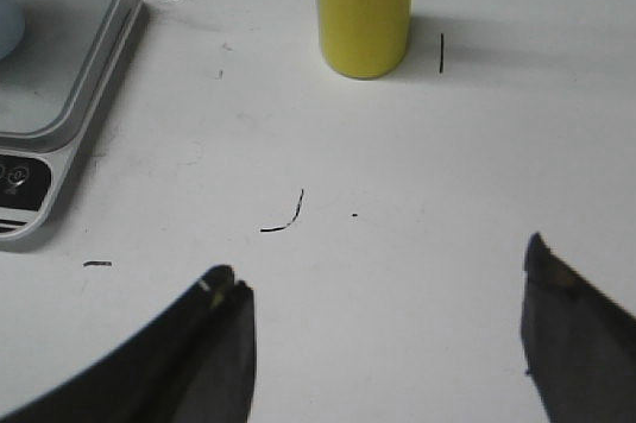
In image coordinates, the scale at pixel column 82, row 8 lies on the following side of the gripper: left.
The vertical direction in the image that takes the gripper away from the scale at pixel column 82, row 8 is down.
